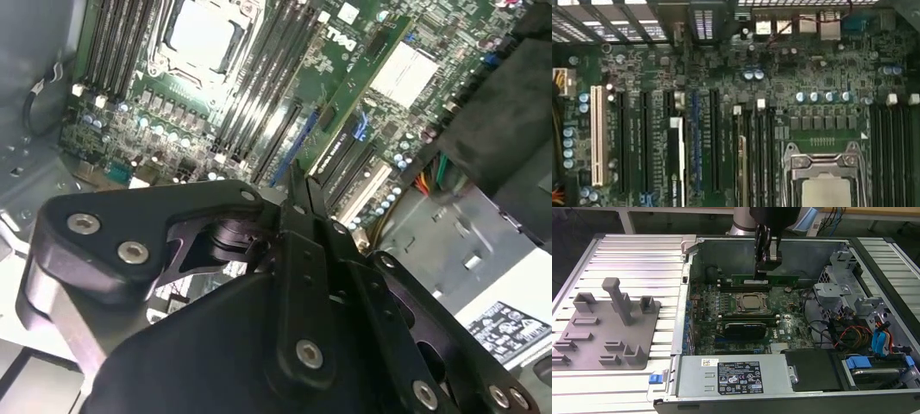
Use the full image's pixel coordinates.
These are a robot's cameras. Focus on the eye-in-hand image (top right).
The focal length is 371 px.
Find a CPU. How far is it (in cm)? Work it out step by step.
Location: (827, 197)
Edges: (801, 201), (851, 201)
Size in pixels = 851 - 801 = 50 px
Real size ~ 4.5 cm
Distance = focal length * real size / size in pixels = 371 * 4.5 / 50 = 33.4 cm
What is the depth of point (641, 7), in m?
0.23
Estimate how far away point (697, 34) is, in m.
0.30
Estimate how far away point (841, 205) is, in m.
0.32
